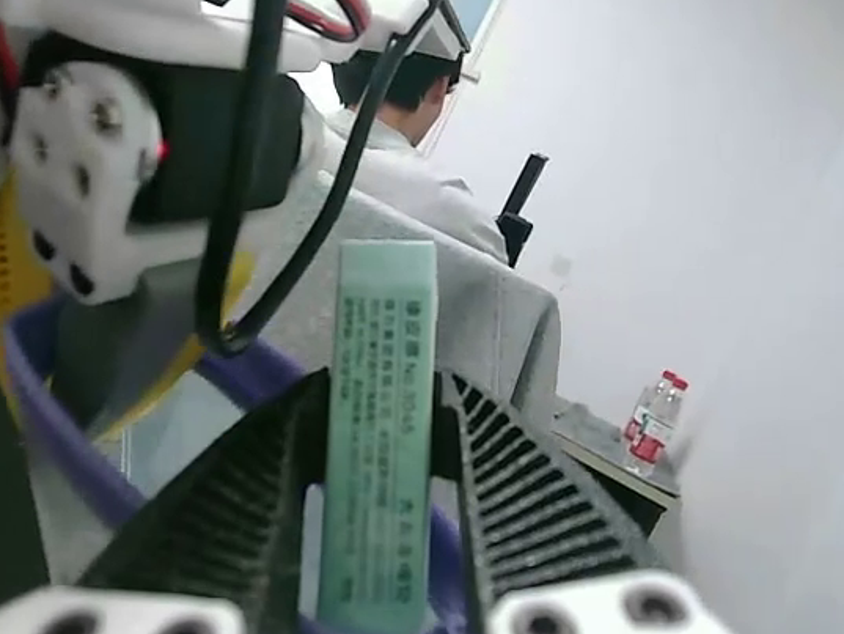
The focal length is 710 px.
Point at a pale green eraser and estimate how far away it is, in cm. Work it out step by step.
Position in the image: (376, 529)
Endpoints: (328, 437), (429, 442)
Size in pixels = √((429 − 328)² + (442 − 437)²) = 101 px
True size ≈ 1.7 cm
Depth = focal length × true size / size in pixels = 710 × 1.7 / 101 = 12.0 cm
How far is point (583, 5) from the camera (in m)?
2.177
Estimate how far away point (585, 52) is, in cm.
216.3
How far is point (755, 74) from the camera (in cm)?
205.8
